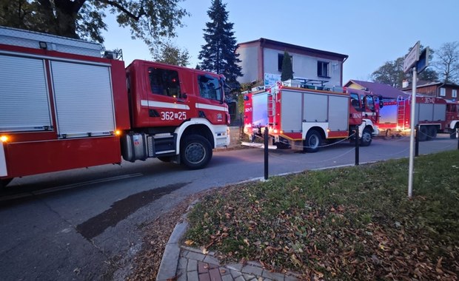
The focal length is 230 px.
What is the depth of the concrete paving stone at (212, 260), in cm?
234.9
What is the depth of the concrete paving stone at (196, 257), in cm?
242.2
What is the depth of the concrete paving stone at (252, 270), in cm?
218.4
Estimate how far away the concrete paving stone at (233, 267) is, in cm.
224.4
